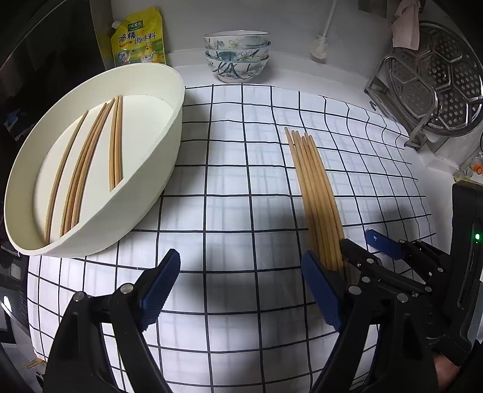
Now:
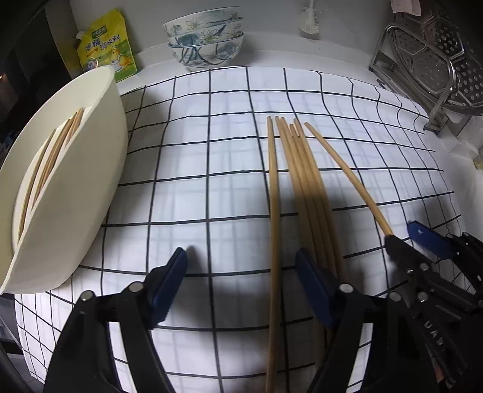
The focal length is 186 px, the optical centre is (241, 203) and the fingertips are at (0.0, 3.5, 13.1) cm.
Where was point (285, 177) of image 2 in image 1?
[299, 172]
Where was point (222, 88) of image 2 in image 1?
[252, 101]
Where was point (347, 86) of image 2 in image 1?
[344, 110]
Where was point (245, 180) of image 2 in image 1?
[274, 171]
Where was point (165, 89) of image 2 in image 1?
[204, 93]
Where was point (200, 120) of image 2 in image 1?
[237, 124]
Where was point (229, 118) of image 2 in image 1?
[258, 126]
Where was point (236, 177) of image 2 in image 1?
[267, 169]
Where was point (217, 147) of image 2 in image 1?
[252, 147]
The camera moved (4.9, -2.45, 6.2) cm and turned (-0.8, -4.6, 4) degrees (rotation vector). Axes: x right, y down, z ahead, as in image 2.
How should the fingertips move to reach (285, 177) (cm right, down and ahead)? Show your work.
Same point in image 1: (299, 172)
Lens distortion: small
Without the rotation = (299, 172) rotated by (0.8, 4.6, -4) degrees = (314, 164)
Shift in x = 314 - 285 = 29 px
Pixels from centre = 314 - 241 = 73 px
Depth = (focal length * move right - pixels from centre * move ahead) / shift = (186 * 4.9 - 73 * 6.2) / 29 = (911.4 - 452.6) / 29 = 458.8 / 29 = 15.8 cm
Right of the camera ~ 3.9 cm
Down from the camera ~ -2.3 cm
From the fingertips = (right, down, depth) - fingertips = (3.9, -2.3, 15.8) - (0.0, 3.5, 13.1) = (3.9, -5.8, 2.7) cm
Between the fingers? no
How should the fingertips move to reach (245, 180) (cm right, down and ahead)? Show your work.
Same point in image 1: (274, 171)
Lens distortion: small
Without the rotation = (274, 171) rotated by (0.8, 4.6, -4) degrees = (287, 165)
Shift in x = 287 - 245 = 42 px
Pixels from centre = 287 - 241 = 46 px
Depth = (focal length * move right - pixels from centre * move ahead) / shift = (186 * 4.9 - 46 * 6.2) / 42 = (911.4 - 285.2) / 42 = 626.2 / 42 = 14.9 cm
Right of the camera = (x - centre x) * depth / focal length = (245 - 241) * 14.9 / 186 = 0.3 cm
Down from the camera = (y - centre y) * depth / focal length = (180 - 203) * 14.9 / 186 = -1.8 cm
From the fingertips = (right, down, depth) - fingertips = (0.3, -1.8, 14.9) - (0.0, 3.5, 13.1) = (0.3, -5.3, 1.8) cm
Between the fingers? no
